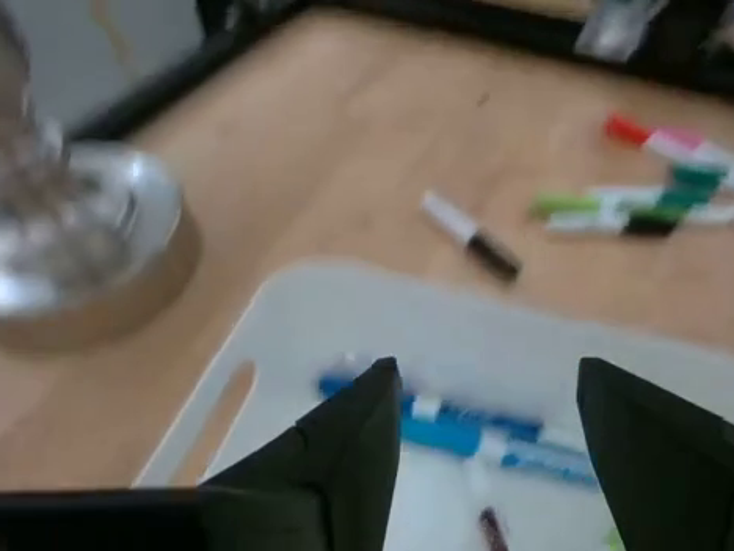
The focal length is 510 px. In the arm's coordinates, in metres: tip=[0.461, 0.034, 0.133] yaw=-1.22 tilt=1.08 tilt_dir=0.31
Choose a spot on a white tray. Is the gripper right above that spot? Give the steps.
White tray: pixel (286, 321)
Where the gripper would land: (439, 548)
Error right in the picture ~ -0.066 m
Error up in the picture ~ 0.068 m
Picture right, in the arm's axes = (cos(yaw), sin(yaw)) = (cos(-1.22), sin(-1.22)) = (0.344, -0.939)
Picture up, in the arm's axes = (-sin(yaw), cos(yaw)) = (0.939, 0.344)
Move = error right * picture right + error up * picture up = -0.066 * (0.344, -0.939) + 0.068 * (0.939, 0.344) = (0.041, 0.085) m
New position = tip + move = (0.461, 0.034) + (0.041, 0.085) = (0.502, 0.119) m
Distance to move = sqrt(0.041**2 + 0.085**2) = 0.094 m
Lined up (within 0.02 m)? 0.094 >= 0.02, so no
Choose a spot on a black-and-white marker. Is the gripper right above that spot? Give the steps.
Black-and-white marker: pixel (471, 244)
Where the gripper would land: (439, 548)
Error right in the picture ~ 0.019 m
Error up in the picture ~ 0.171 m
Picture right, in the arm's axes = (cos(yaw), sin(yaw)) = (cos(-1.22), sin(-1.22)) = (0.344, -0.939)
Picture up, in the arm's axes = (-sin(yaw), cos(yaw)) = (0.939, 0.344)
Move = error right * picture right + error up * picture up = 0.019 * (0.344, -0.939) + 0.171 * (0.939, 0.344) = (0.167, 0.041) m
New position = tip + move = (0.461, 0.034) + (0.167, 0.041) = (0.628, 0.075) m
Distance to move = sqrt(0.167**2 + 0.041**2) = 0.172 m
Lined up (within 0.02 m)? 0.172 >= 0.02, so no
